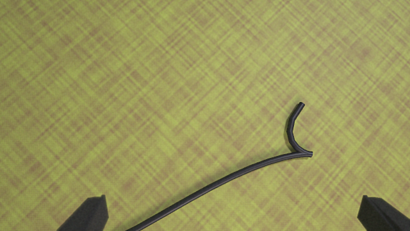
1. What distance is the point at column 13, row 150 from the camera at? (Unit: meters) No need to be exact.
0.17 m
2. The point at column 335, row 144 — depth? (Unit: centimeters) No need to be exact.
19 cm
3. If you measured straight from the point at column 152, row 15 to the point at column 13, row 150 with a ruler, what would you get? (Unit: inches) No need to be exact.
5 in
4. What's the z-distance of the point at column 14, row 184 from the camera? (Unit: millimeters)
171 mm
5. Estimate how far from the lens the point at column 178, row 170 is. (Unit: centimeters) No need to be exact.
18 cm
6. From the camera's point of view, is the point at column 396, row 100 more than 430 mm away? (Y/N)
N
